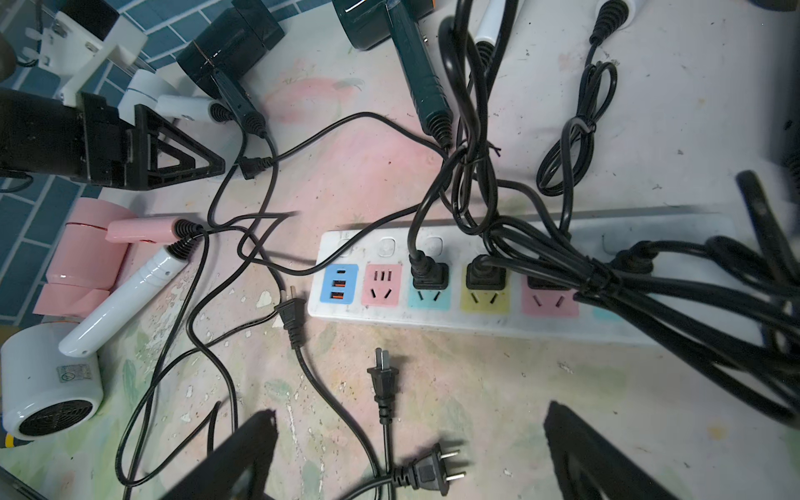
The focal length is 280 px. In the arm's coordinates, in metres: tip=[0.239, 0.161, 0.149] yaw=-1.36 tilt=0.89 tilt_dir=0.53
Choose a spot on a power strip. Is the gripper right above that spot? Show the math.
Power strip: at (476, 322)
Going straight down, the gripper lands at: (470, 395)
Error right in the picture ≈ 0.013 m
Error up in the picture ≈ 0.046 m
Picture right, in the arm's axes = (cos(yaw), sin(yaw)) = (cos(-1.36), sin(-1.36)) = (0.209, -0.978)
Picture up, in the arm's axes = (-sin(yaw), cos(yaw)) = (0.978, 0.209)
Move = error right × picture right + error up × picture up = 0.013 × (0.209, -0.978) + 0.046 × (0.978, 0.209) = (0.048, -0.003) m
Goal = tip + move = (0.239, 0.161) + (0.048, -0.003) = (0.287, 0.158) m
Length of the move = √(0.048² + (-0.003)²) = 0.048 m
Lined up (within 0.02 m)? 0.048 ≥ 0.02, so no
